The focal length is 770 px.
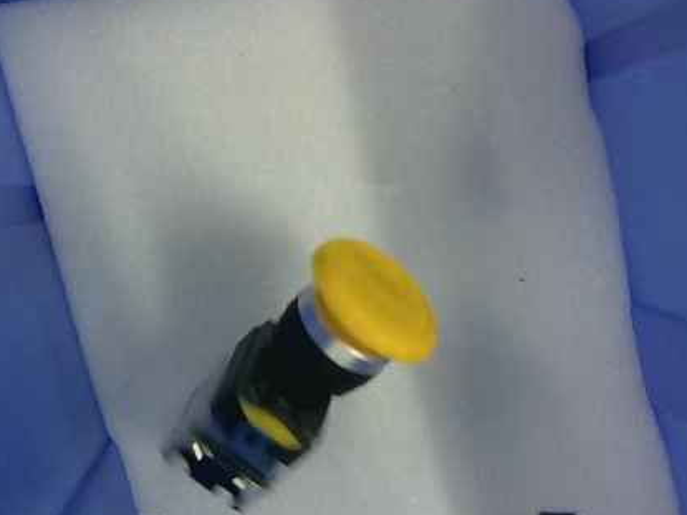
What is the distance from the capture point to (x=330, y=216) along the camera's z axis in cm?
24.0

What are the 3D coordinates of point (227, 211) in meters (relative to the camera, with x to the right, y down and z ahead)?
(-0.036, -0.014, 0.236)

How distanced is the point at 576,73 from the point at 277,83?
0.093 metres

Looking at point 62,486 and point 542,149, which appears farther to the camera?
point 542,149

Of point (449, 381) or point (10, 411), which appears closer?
point (10, 411)

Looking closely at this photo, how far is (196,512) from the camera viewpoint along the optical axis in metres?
0.243

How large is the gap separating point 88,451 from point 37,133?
96mm

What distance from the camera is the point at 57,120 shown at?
228 millimetres

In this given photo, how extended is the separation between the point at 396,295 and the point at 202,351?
7.5 cm

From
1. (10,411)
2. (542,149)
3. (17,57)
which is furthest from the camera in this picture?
(542,149)

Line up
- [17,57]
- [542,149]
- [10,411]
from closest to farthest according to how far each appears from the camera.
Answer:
[10,411]
[17,57]
[542,149]

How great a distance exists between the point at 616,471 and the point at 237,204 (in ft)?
0.494

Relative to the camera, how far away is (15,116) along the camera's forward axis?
8.92 inches

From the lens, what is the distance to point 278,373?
20.1 cm

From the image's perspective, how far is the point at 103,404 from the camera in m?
0.236

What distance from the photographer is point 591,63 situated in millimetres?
241

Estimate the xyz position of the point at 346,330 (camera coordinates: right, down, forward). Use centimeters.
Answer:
(0.1, 1.8, 18.8)

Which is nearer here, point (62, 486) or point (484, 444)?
point (62, 486)

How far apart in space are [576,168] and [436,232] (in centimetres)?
4.8

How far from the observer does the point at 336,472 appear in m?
0.247

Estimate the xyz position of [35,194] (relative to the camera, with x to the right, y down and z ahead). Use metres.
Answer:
(-0.094, -0.019, 0.229)

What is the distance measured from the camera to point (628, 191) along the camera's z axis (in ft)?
0.787

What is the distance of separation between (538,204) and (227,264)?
9.9 centimetres
